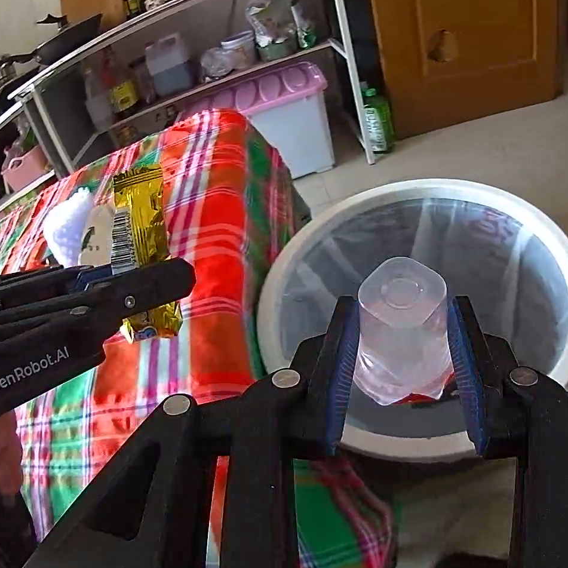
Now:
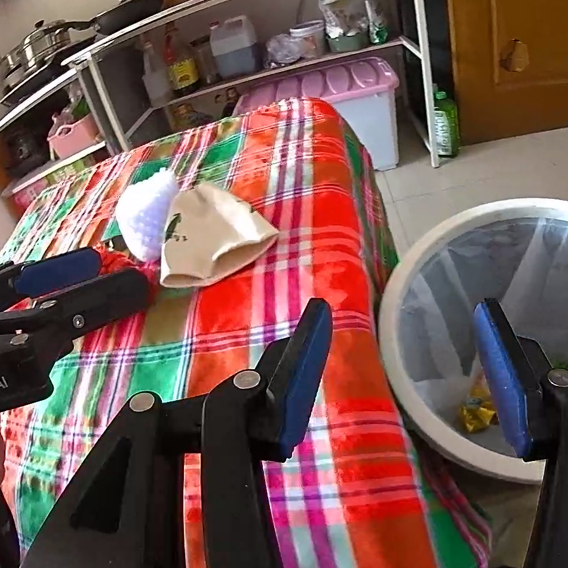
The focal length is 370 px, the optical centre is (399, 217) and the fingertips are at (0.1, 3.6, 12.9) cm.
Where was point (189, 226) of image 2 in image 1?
[101, 237]
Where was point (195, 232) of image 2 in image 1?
[105, 241]
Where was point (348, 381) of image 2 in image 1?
[210, 358]
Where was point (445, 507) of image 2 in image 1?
[325, 486]
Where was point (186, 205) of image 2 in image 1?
[99, 219]
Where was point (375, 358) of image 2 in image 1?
[242, 338]
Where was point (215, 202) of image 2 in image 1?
[121, 214]
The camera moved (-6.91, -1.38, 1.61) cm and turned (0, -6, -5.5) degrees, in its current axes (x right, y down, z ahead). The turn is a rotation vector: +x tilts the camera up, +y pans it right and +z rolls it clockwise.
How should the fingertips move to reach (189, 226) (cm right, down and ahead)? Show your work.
Match in image 1: (101, 237)
Lens distortion: too large to triangulate
Depth: about 24.7 cm
Right of the camera: about -15.9 cm
Down from the camera: about 0.7 cm
From the fingertips = (right, down, depth) - fingertips = (-15.9, 0.7, 24.7) - (0.1, 3.6, 12.9) = (-16.0, -2.9, 11.8) cm
Between the fingers? no
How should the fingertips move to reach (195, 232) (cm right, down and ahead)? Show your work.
Match in image 1: (105, 241)
Lens distortion: too large to triangulate
Depth: about 24.7 cm
Right of the camera: about -15.4 cm
Down from the camera: about 1.1 cm
From the fingertips = (right, down, depth) - fingertips = (-15.4, 1.1, 24.7) - (0.1, 3.6, 12.9) = (-15.5, -2.5, 11.8) cm
Between the fingers? no
